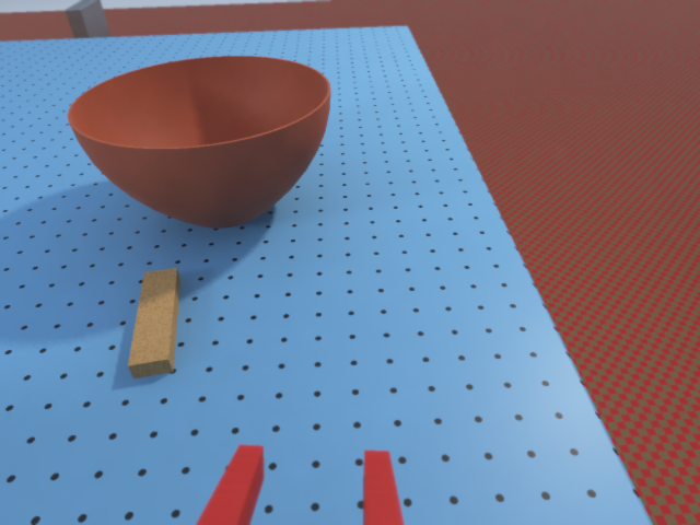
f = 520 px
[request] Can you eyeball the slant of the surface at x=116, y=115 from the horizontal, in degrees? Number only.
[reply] 73
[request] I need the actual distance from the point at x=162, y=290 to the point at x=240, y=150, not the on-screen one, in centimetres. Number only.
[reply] 8.0
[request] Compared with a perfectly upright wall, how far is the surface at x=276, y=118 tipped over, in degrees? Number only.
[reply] 30
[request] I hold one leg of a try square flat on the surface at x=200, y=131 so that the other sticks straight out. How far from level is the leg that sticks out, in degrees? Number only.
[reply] 37
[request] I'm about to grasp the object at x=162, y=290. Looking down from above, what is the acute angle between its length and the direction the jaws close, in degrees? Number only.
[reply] 76
